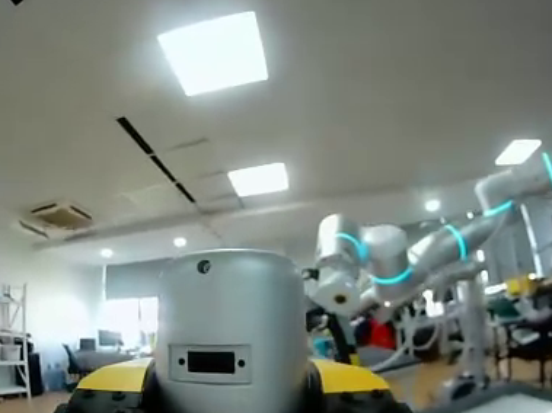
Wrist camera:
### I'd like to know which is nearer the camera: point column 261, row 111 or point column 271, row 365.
point column 271, row 365

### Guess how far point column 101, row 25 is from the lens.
1.37 meters

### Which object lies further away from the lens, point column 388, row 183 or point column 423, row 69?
point column 388, row 183

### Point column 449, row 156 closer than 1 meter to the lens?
no

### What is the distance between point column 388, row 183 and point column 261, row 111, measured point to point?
2.32 meters

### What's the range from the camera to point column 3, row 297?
2.98 meters

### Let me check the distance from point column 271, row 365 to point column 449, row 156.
4.04 meters

